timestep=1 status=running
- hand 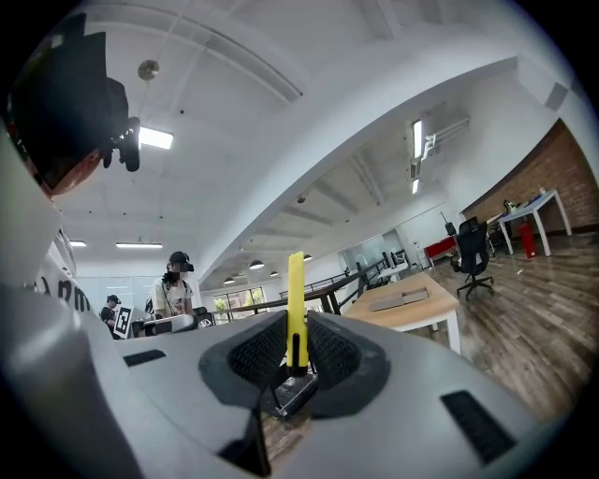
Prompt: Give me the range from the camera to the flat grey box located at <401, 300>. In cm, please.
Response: 77

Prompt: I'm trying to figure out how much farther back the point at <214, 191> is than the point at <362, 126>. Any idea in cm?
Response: 203

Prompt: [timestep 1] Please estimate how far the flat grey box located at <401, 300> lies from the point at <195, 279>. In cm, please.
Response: 537

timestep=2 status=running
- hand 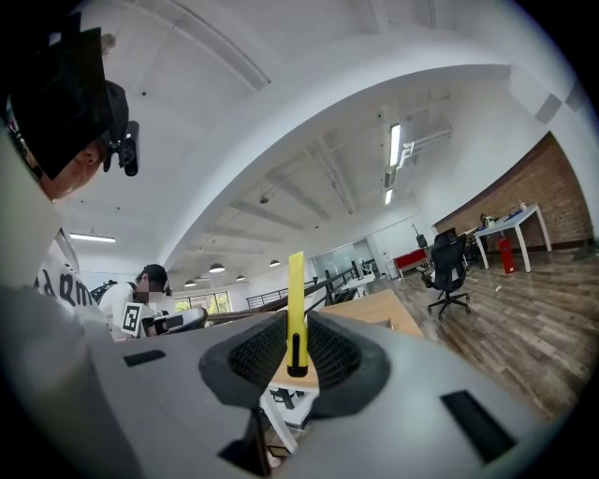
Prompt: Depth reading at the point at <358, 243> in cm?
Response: 614

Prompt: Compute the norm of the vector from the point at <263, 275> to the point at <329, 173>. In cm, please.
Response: 595

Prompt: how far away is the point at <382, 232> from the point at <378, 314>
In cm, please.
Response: 552

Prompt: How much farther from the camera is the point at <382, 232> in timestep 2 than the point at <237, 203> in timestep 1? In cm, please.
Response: 302

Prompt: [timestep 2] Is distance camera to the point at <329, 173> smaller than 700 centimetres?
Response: Yes

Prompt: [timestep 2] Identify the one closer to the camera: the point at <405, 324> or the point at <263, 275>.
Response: point at <405, 324>

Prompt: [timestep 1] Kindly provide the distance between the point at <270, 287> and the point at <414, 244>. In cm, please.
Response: 718

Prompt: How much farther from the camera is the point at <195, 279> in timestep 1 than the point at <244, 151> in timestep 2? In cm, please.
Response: 283

